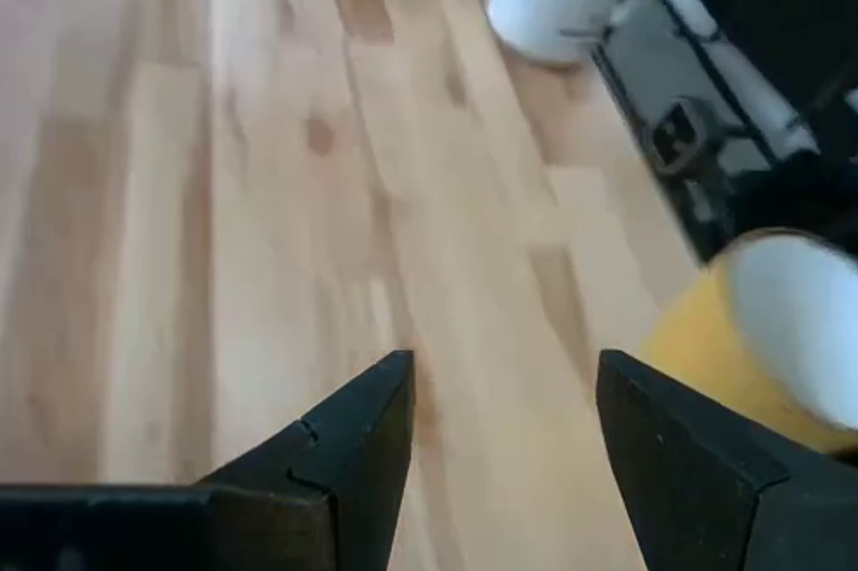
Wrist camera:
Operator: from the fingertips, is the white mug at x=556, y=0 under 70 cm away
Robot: yes
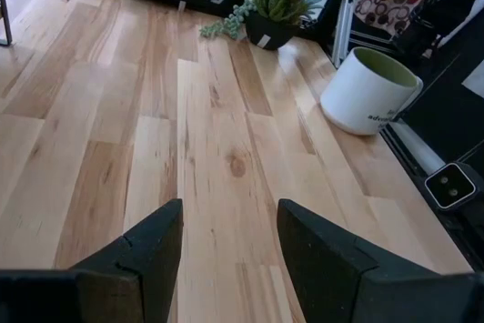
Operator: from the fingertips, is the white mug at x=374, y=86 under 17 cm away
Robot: no
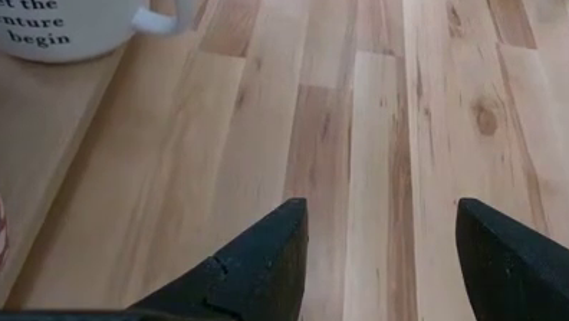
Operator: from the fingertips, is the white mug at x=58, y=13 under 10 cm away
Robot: no
